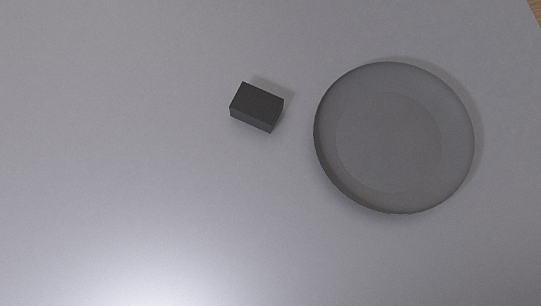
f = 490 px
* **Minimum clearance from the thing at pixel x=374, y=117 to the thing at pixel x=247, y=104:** 5 cm
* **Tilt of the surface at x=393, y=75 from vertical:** 62 degrees
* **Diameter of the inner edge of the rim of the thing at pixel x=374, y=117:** 25 cm
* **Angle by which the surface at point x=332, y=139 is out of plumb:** 74 degrees
